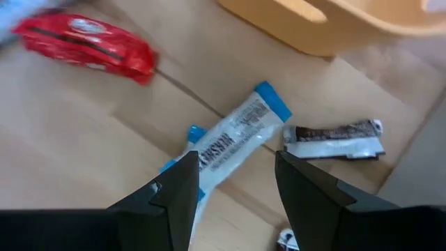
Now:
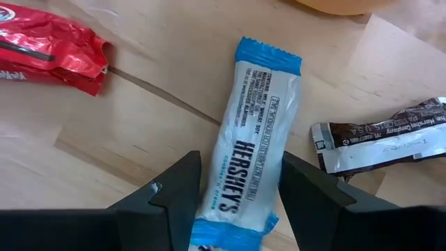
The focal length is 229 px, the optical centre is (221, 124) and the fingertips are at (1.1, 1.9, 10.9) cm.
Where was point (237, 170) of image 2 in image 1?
[215, 149]
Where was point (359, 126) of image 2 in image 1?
[313, 130]
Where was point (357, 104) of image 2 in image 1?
[316, 115]
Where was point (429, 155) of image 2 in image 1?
[358, 156]
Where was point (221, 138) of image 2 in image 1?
[218, 126]
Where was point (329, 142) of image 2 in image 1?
[293, 139]
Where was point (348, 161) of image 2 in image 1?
[303, 152]
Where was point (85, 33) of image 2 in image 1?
[144, 46]
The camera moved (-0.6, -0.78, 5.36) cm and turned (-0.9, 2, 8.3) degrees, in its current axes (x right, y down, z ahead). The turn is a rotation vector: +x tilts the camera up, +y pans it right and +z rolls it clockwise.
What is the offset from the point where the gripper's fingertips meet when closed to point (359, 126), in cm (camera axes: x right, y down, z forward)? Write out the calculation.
Same point in image 1: (313, 130)
Lens distortion: small
With the camera's turn undone = (313, 130) rotated by (0.9, -2, -8.3) degrees = (304, 114)
Parallax in x = 304 - 359 = -55 px
Pixels from centre = 304 - 221 = 83 px
Depth = (focal length × move right - pixels from centre × move ahead) / parallax = (229 × (-0.6) - 83 × 5.36) / (-55) = (-137.4 - 444.88) / (-55) = -582.28 / (-55) = 10.6 cm
Right of the camera = (x - centre x) × depth / focal length = (359 - 221) × 10.6 / 229 = 6.4 cm
Down from the camera = (y - centre y) × depth / focal length = (126 - 124) × 10.6 / 229 = 0.1 cm
From the fingertips = (right, down, depth) - fingertips = (6.4, 0.1, 10.6) - (1.1, 1.9, 10.9) = (5.3, -1.8, -0.3) cm
Between the fingers? no
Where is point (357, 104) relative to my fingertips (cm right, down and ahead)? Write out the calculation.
Same point in image 1: (316, 115)
Lens distortion: small
With the camera's turn undone = (316, 115) rotated by (0.9, -2, -8.3) degrees = (304, 99)
Parallax in x = 304 - 357 = -53 px
Pixels from centre = 304 - 221 = 83 px
Depth = (focal length × move right - pixels from centre × move ahead) / parallax = (229 × (-0.6) - 83 × 5.36) / (-53) = (-137.4 - 444.88) / (-53) = -582.28 / (-53) = 11.0 cm
Right of the camera = (x - centre x) × depth / focal length = (357 - 221) × 11.0 / 229 = 6.5 cm
Down from the camera = (y - centre y) × depth / focal length = (104 - 124) × 11.0 / 229 = -1.0 cm
From the fingertips = (right, down, depth) - fingertips = (6.5, -1.0, 11.0) - (1.1, 1.9, 10.9) = (5.4, -2.9, 0.1) cm
Between the fingers? no
